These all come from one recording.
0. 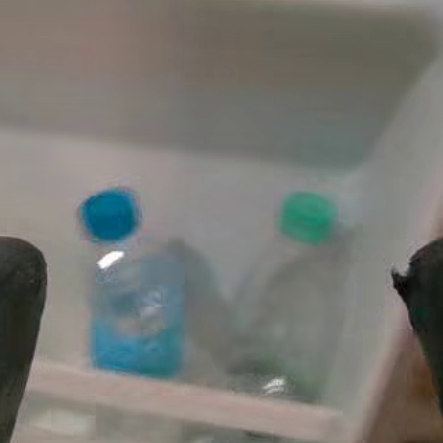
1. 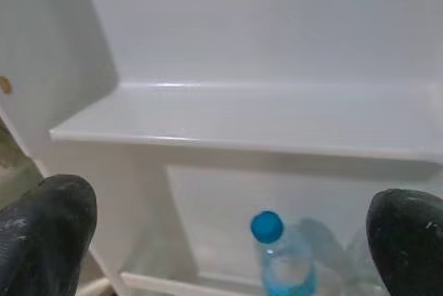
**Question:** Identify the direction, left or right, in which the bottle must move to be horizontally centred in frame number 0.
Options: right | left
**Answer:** right

